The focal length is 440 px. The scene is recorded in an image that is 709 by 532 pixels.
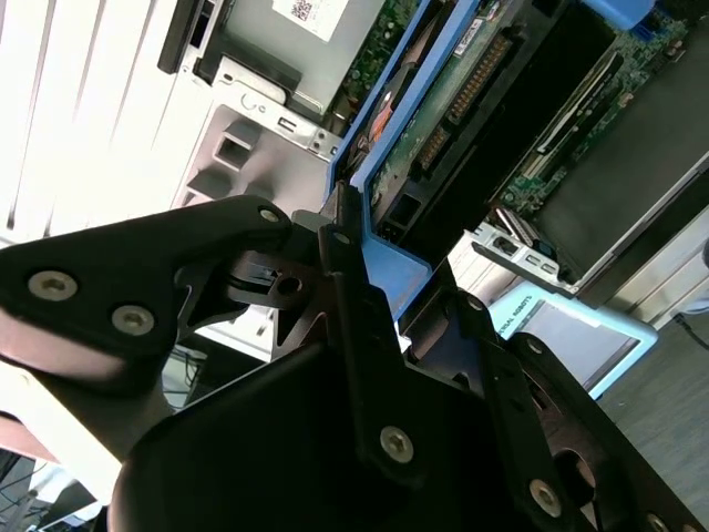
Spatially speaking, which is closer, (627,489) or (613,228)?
(627,489)

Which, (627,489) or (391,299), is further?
(391,299)

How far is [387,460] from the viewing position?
0.206ft

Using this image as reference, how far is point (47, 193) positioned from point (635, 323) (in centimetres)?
71.1

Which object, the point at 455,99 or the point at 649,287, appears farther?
the point at 649,287

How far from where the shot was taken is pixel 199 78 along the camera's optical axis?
0.266 m

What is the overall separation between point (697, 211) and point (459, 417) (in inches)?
12.47

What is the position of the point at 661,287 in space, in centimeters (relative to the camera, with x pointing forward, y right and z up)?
(54.2, 38.6, -3.0)

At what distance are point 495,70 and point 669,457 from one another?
2542 millimetres

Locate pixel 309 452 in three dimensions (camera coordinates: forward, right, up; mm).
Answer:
(65, -7, -28)

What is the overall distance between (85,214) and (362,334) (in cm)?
52.2

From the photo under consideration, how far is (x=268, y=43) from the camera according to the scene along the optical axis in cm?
26.5

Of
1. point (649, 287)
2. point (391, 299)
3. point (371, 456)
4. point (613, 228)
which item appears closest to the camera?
point (371, 456)

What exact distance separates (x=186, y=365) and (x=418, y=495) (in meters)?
1.510

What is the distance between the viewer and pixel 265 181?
0.469 m

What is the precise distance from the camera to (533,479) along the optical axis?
0.073 metres

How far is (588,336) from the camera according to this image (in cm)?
54.9

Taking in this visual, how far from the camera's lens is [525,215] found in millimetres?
474

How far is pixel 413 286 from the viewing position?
0.135 metres

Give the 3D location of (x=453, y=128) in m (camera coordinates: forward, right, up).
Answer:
(0.125, 0.029, 0.039)

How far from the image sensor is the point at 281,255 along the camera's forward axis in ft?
0.344

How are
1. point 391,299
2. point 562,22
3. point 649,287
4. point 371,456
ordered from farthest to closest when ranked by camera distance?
point 649,287
point 391,299
point 562,22
point 371,456

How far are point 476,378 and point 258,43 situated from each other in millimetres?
246
